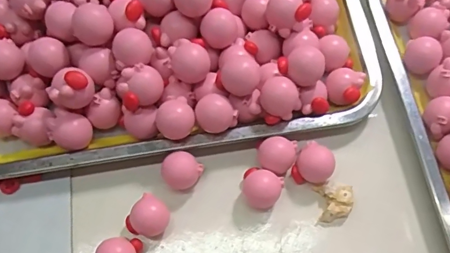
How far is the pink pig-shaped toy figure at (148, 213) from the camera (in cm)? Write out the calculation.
Edge pixels: (154, 195), (134, 234)
Actual span ≈ 3.4 cm
Apparent span = √((154 - 134)² + (234 - 195)²) = 44 px
Focal length ≈ 410 px
Depth = focal length · actual span / apparent span = 410 · 3.4 / 44 = 31.7 cm
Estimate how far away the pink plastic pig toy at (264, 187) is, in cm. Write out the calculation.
Edge pixels: (240, 184), (283, 184)
Actual span ≈ 3.4 cm
Apparent span = 283 - 240 = 43 px
Depth = focal length · actual span / apparent span = 410 · 3.4 / 43 = 32.4 cm
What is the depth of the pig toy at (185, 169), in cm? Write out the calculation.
Edge pixels: (160, 170), (203, 170)
Actual span ≈ 3.4 cm
Apparent span = 203 - 160 = 43 px
Depth = focal length · actual span / apparent span = 410 · 3.4 / 43 = 32.4 cm
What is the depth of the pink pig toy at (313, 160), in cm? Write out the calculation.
Edge pixels: (315, 141), (315, 185)
Actual span ≈ 3.5 cm
Apparent span = 185 - 141 = 44 px
Depth = focal length · actual span / apparent span = 410 · 3.5 / 44 = 32.6 cm
